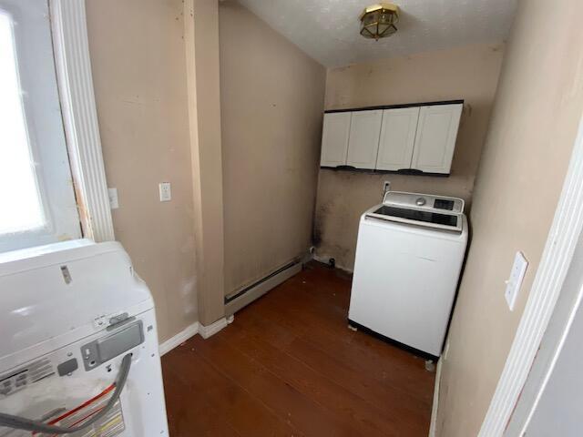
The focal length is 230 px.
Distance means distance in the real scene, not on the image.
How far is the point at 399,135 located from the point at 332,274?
1.72 metres

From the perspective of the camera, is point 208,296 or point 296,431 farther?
point 208,296

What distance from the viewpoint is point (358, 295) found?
6.21 ft

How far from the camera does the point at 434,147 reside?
1.99 meters

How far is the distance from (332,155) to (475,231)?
1.52m

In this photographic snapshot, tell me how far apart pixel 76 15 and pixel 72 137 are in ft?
1.67

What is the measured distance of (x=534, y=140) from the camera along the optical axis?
67cm

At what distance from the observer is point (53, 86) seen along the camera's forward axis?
1.03 m

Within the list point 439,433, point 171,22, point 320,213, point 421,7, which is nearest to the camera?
point 439,433

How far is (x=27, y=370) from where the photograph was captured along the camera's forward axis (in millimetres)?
637

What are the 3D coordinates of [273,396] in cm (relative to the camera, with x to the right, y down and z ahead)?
(-11, 108, 141)

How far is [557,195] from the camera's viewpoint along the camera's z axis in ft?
1.47

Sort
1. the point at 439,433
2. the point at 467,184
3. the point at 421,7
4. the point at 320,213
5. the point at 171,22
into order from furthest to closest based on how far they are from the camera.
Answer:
the point at 320,213 → the point at 467,184 → the point at 421,7 → the point at 171,22 → the point at 439,433

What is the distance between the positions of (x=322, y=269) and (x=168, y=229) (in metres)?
1.99

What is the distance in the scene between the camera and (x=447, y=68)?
2127 mm

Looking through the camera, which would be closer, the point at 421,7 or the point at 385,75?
the point at 421,7

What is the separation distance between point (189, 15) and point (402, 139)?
72.3 inches

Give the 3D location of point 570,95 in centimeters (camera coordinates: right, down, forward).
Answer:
(59, -26, 49)

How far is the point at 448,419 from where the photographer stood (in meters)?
1.00

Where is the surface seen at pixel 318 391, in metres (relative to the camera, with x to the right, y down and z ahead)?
(0.17, 1.08, 1.45)

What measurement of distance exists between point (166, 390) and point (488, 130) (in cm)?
296

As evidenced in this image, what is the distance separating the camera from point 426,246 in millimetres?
1565

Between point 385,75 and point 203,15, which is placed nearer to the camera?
point 203,15
